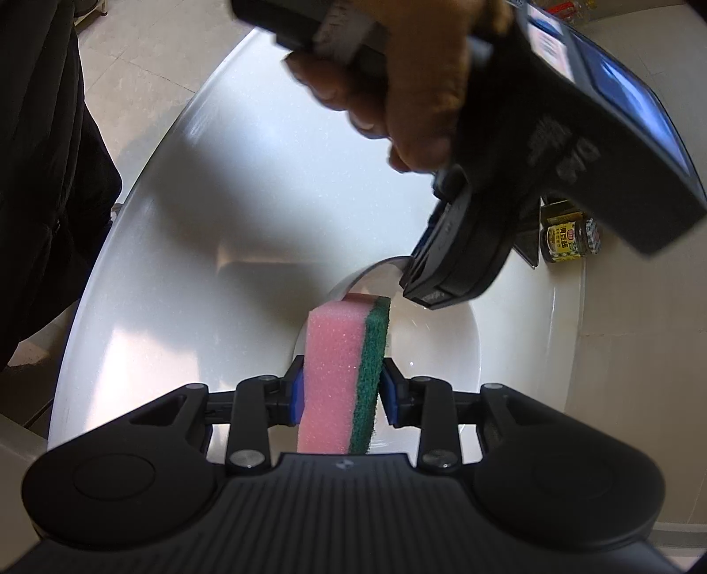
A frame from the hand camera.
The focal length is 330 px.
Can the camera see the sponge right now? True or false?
True.

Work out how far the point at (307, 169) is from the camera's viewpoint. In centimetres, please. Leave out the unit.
26.7

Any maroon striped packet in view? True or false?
False.

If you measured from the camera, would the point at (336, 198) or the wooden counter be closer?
Not in frame.

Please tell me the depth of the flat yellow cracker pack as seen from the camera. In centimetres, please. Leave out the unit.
Flat yellow cracker pack not found.

